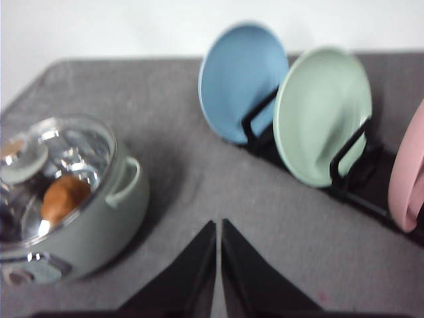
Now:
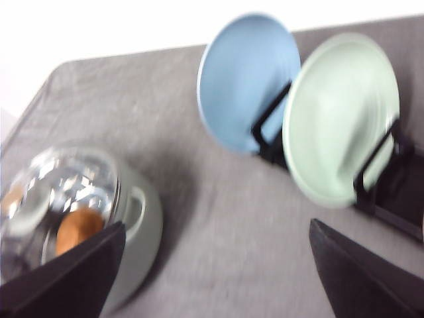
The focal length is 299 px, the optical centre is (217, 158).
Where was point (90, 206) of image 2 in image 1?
[80, 178]
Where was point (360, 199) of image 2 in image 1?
[335, 184]
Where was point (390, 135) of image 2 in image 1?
[364, 133]
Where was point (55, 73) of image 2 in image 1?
[51, 70]
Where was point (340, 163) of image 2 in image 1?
[318, 152]
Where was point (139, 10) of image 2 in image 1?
[146, 18]
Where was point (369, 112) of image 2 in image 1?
[345, 115]
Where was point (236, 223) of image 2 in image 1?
[220, 204]
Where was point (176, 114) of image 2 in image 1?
[170, 111]
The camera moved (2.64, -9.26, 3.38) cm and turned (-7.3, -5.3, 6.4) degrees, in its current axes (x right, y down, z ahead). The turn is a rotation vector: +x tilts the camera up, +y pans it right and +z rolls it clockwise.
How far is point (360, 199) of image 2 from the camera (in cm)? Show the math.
Match in image 1: (335, 184)
Lens distortion: small
Corrected for the turn = (335, 184) rotated by (7.3, 5.3, -6.4) degrees = (368, 131)
Shift in y = 131 - 199 = -68 px
Pixels from centre = 131 - 158 = -27 px
Depth = (focal length × move down - pixels from centre × move ahead) / shift = (299 × (-9.26) - (-27) × 3.38) / (-68) = (-2768.74 - (-91.26)) / (-68) = -2677.48 / (-68) = 39.4 cm
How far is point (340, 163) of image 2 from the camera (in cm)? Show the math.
Match in image 1: (318, 152)
Lens distortion: small
Corrected for the turn = (318, 152) rotated by (7.3, 5.3, -6.4) degrees = (348, 99)
Shift in y = 99 - 163 = -64 px
Pixels from centre = 99 - 158 = -59 px
Depth = (focal length × move down - pixels from centre × move ahead) / shift = (299 × (-9.26) - (-59) × 3.38) / (-64) = (-2768.74 - (-199.42)) / (-64) = -2569.32 / (-64) = 40.1 cm
